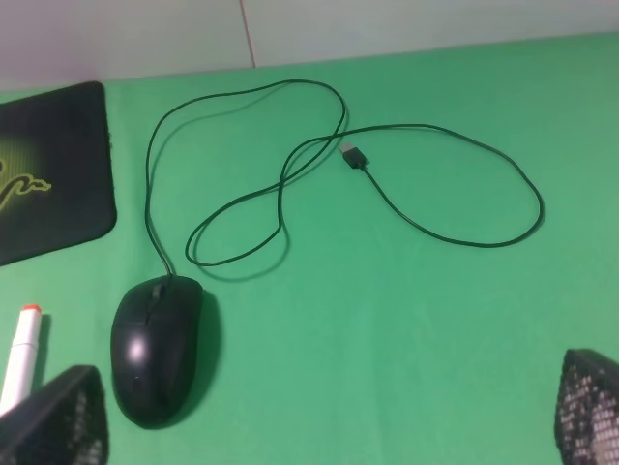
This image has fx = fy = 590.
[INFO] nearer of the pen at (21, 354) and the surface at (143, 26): the pen at (21, 354)
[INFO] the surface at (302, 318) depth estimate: 440 millimetres
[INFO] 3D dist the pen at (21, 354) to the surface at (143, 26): 361 millimetres
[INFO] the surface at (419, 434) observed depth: 377 millimetres
